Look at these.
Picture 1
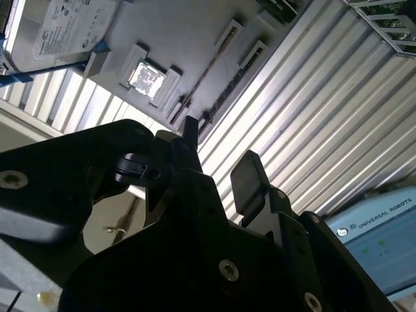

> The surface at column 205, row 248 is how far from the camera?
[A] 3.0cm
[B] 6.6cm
B
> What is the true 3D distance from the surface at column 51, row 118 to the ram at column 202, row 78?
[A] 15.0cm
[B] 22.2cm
B
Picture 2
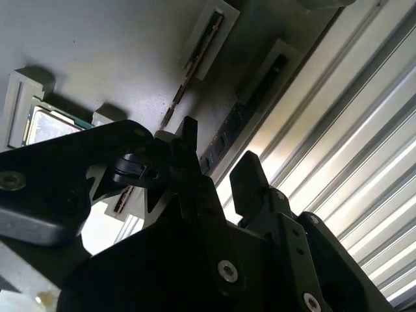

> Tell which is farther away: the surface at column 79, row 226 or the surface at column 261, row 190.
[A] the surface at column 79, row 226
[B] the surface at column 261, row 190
B
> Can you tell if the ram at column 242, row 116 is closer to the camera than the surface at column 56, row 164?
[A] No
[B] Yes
A
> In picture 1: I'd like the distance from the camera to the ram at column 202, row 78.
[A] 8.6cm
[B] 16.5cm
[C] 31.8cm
C
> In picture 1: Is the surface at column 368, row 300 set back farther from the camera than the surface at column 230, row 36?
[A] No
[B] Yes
A
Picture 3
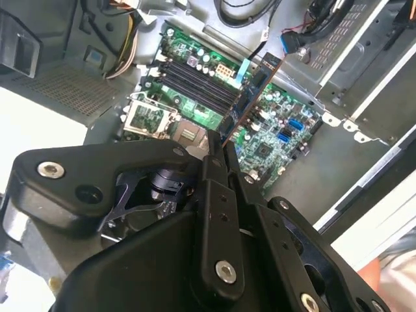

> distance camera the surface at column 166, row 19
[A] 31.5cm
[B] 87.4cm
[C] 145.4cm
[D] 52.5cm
A
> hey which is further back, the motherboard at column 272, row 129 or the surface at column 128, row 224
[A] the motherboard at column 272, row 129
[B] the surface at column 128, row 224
A
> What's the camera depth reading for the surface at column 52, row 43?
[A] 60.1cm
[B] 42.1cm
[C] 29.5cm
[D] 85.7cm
C
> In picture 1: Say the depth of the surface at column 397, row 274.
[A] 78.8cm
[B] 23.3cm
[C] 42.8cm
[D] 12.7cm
C
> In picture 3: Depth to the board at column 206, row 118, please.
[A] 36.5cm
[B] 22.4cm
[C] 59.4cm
A
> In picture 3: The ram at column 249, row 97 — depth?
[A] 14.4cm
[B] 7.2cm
A
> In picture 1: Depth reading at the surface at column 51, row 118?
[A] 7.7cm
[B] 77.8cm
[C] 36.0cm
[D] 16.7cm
C
